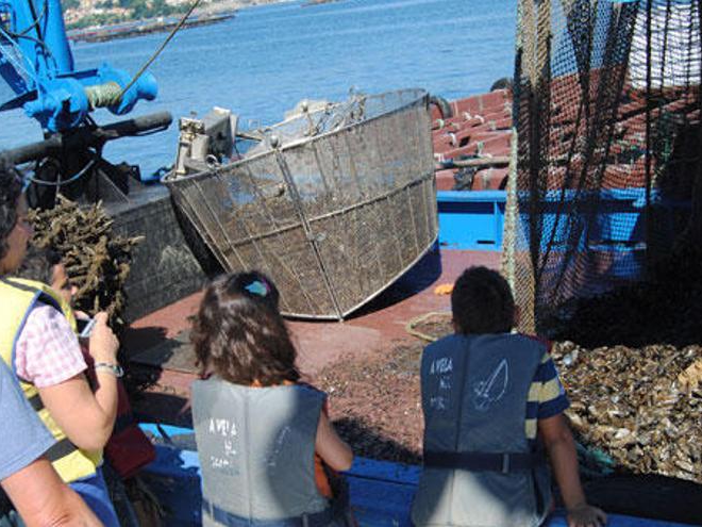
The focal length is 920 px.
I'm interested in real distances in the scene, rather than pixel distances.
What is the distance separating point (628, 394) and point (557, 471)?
107 inches

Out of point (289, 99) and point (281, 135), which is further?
point (289, 99)

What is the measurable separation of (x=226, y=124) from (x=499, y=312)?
7027 mm

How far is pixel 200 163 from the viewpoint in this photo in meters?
8.46

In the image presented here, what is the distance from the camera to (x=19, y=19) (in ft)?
27.3

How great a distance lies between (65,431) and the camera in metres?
2.51

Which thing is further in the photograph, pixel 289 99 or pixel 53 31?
pixel 289 99

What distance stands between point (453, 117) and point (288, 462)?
13.6 m

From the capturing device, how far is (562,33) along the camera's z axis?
6.01 metres

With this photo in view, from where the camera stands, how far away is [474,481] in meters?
2.82

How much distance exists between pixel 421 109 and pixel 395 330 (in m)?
2.23

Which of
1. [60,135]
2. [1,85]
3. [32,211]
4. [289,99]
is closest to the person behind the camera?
[32,211]

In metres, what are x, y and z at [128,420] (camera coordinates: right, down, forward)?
(-0.78, 0.55, 3.21)

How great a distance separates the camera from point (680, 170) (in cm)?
769

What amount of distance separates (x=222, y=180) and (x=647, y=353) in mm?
3852

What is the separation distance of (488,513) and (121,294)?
468cm

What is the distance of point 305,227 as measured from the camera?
780cm

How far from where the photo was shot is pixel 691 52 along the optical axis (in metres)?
7.49

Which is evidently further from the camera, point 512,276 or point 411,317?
point 411,317

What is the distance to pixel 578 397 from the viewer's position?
17.8 feet

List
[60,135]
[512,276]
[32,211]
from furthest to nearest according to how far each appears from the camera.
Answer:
1. [60,135]
2. [32,211]
3. [512,276]

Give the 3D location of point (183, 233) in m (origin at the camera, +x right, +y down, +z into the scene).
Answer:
(-1.62, -0.29, 8.87)

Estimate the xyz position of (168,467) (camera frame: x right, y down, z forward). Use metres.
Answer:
(-0.72, 0.80, 3.60)
